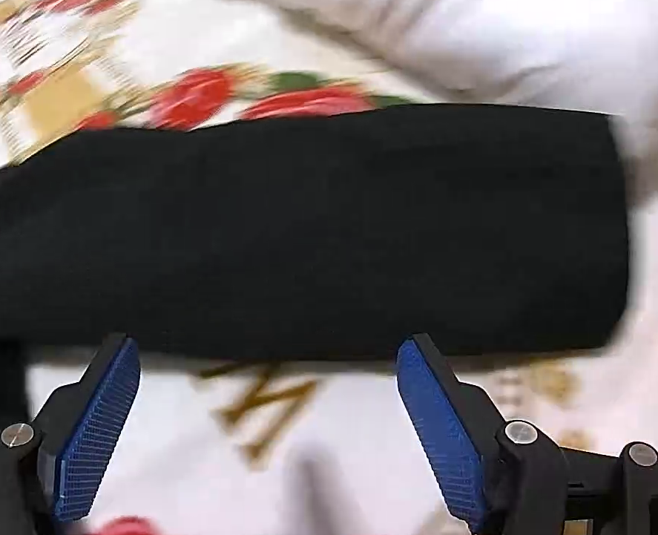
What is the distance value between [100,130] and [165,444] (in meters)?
0.232

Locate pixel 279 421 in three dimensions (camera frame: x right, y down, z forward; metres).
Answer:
(-0.023, 0.077, 0.218)

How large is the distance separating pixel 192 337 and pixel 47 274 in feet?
0.310

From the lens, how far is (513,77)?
22.7 cm

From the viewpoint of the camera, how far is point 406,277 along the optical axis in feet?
0.710

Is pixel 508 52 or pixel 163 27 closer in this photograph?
pixel 508 52

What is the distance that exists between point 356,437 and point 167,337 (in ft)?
0.352

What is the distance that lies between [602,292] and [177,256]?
0.725 ft

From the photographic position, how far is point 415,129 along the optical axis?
9.85 inches

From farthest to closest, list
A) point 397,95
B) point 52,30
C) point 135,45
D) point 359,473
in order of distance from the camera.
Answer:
point 52,30 → point 135,45 → point 397,95 → point 359,473

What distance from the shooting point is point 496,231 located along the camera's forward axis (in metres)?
0.217

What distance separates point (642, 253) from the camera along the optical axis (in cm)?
24.4

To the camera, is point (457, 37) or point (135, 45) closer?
point (457, 37)

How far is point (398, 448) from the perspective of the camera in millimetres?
203

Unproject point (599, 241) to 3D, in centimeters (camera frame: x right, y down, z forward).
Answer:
(13.9, -1.0, 20.2)

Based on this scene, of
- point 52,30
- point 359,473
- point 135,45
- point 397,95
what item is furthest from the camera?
point 52,30

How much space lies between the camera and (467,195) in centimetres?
22.8

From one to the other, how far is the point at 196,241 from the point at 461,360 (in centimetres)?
15.2

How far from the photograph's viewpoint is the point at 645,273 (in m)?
0.237

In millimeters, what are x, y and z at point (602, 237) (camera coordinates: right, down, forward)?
(141, -12, 202)

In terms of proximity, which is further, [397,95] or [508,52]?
[397,95]

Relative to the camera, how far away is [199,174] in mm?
263
